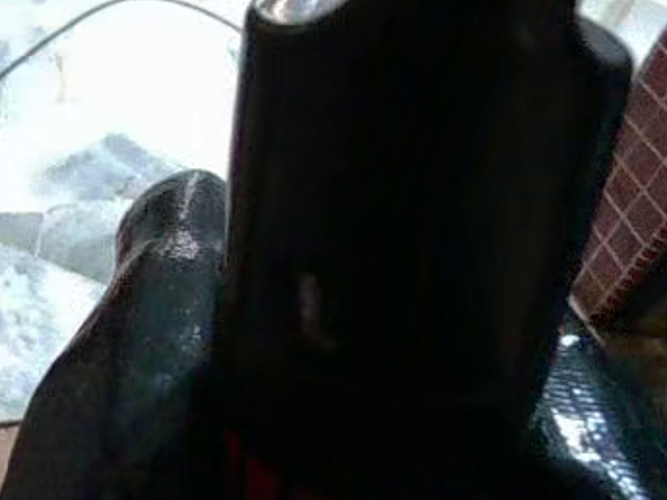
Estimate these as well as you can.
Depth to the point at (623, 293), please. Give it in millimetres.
1051 millimetres.
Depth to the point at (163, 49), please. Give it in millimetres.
1271 millimetres.
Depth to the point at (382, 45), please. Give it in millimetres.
56 millimetres.
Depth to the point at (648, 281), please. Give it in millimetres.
1042 millimetres.
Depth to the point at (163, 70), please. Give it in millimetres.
1234 millimetres.
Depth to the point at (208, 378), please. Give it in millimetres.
62 millimetres.
